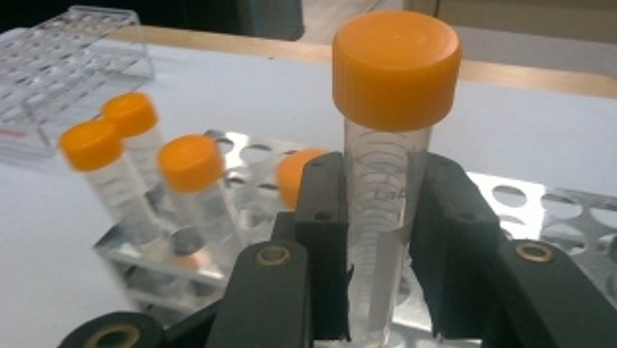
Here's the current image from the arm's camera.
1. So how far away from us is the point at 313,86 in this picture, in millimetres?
About 468 millimetres
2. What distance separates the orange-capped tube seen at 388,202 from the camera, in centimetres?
About 8.4 centimetres
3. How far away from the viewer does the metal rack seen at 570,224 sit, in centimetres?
About 18.6 centimetres
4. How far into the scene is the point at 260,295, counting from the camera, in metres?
About 0.064 metres
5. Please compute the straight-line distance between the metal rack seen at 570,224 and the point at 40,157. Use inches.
About 16.3 inches
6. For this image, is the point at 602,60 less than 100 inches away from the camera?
Yes
